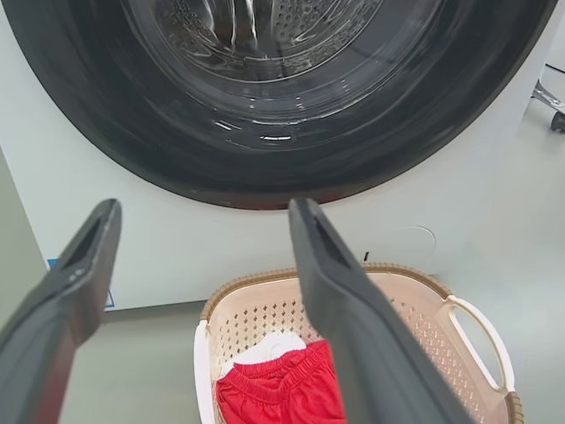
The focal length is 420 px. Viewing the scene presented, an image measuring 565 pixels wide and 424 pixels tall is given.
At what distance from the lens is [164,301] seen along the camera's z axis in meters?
0.61

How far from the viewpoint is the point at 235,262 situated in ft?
1.93

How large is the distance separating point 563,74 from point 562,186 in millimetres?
752

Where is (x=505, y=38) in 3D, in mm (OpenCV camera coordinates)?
(214, -169, 442)

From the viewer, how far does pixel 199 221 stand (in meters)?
0.52

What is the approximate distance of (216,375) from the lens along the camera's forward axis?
504mm

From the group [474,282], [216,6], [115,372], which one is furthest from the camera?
[474,282]

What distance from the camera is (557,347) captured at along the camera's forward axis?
2.271 feet

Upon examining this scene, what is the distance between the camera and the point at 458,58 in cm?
45.5

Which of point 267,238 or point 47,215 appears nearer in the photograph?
point 47,215

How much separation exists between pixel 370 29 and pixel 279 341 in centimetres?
39.0

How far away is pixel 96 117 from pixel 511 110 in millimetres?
469

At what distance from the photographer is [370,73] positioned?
0.47m

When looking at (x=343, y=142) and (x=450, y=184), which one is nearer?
(x=343, y=142)

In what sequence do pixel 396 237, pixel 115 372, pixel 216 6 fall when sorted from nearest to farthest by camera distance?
pixel 216 6 < pixel 115 372 < pixel 396 237

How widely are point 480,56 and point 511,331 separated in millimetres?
443

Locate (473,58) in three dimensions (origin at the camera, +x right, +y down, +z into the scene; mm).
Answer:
(188, -154, 453)

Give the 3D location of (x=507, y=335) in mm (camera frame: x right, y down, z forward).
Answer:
(331, 184, 697)

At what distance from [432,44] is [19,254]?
0.69 metres

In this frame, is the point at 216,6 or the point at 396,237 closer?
the point at 216,6

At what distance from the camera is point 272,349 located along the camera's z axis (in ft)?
1.83

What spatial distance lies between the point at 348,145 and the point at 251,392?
0.30 meters

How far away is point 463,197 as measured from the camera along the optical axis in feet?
2.02
